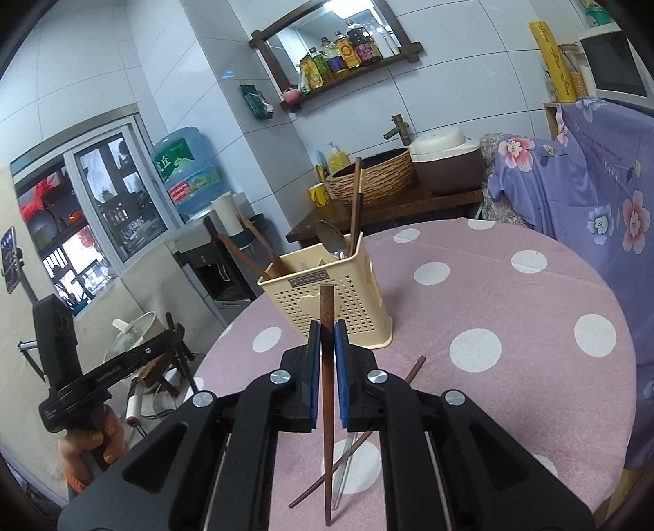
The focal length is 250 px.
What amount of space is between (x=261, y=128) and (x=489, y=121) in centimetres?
105.2

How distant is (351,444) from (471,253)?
384mm

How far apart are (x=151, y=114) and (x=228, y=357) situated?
1.368 metres

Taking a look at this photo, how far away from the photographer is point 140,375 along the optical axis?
49.2cm

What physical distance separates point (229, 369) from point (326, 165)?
1.118 meters

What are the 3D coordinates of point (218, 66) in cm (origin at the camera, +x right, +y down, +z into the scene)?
(-48.7, -88.8, 78.9)

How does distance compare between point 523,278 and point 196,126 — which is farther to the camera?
point 196,126

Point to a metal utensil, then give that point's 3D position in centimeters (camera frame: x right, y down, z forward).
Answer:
(345, 465), at (2.0, 21.5, 20.4)

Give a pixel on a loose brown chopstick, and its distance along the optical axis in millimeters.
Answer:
(415, 369), 278 millimeters

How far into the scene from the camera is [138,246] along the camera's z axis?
0.992m

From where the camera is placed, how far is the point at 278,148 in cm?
109.4

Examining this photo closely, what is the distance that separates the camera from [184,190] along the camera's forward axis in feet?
2.994

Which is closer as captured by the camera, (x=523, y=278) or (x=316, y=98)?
(x=523, y=278)

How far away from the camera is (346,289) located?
11.63 inches

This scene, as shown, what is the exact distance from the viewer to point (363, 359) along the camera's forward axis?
9.1 centimetres

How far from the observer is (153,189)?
1021 mm

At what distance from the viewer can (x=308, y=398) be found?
7.1cm

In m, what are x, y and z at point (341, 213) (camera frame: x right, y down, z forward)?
(0.060, -0.199, 0.981)

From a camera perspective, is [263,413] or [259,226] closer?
[263,413]
